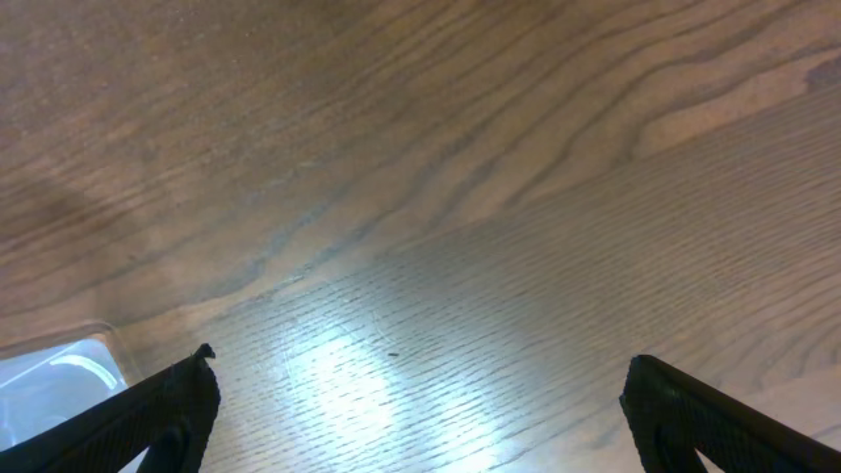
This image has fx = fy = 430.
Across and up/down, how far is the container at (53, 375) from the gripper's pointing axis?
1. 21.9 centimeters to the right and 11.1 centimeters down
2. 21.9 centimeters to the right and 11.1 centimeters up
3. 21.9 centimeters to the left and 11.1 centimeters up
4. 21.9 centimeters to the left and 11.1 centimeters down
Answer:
4. 21.9 centimeters to the left and 11.1 centimeters down
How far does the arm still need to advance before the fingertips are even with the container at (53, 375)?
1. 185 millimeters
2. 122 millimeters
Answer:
2. 122 millimeters
